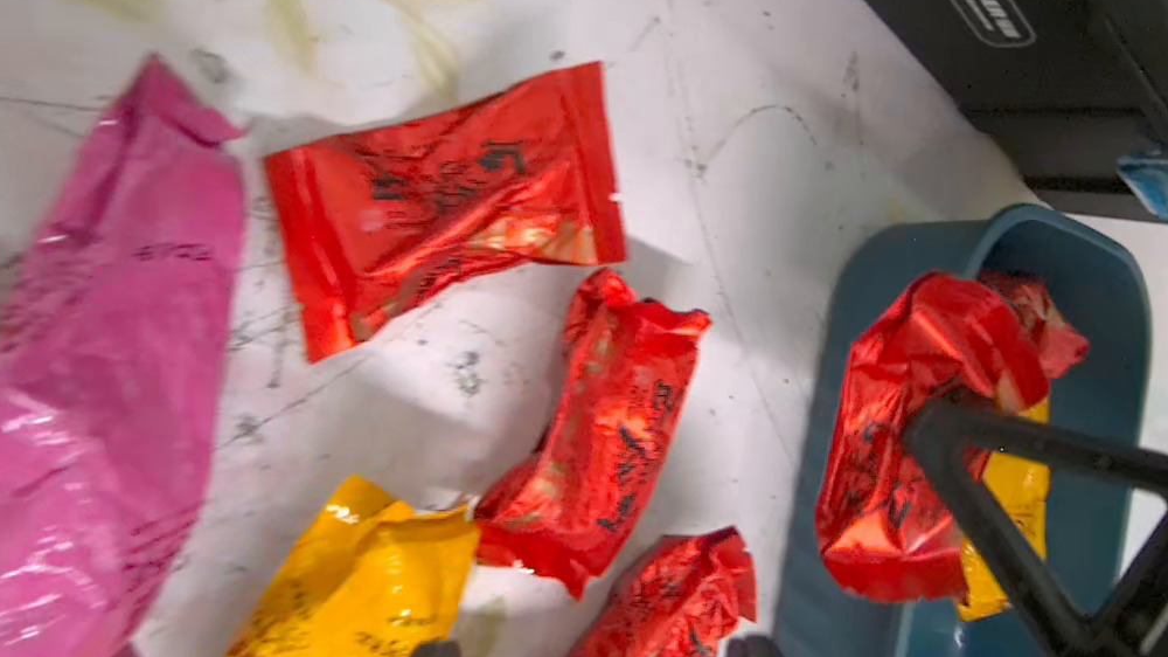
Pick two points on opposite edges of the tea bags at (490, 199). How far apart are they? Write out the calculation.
Real size ≈ 9.1 cm
Edges: (286, 260), (614, 163)
Size in pixels = √((614 − 286)² + (260 − 163)²) = 342 px
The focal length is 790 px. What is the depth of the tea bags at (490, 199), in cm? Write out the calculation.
Distance from the camera = focal length × real size / size in pixels = 790 × 9.1 / 342 = 21.0 cm
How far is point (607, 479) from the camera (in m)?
0.247
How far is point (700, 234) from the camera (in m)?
0.299
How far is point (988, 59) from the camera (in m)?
0.329
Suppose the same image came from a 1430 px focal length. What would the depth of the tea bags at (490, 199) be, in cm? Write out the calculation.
Distance from the camera = focal length × real size / size in pixels = 1430 × 9.1 / 342 = 38.0 cm
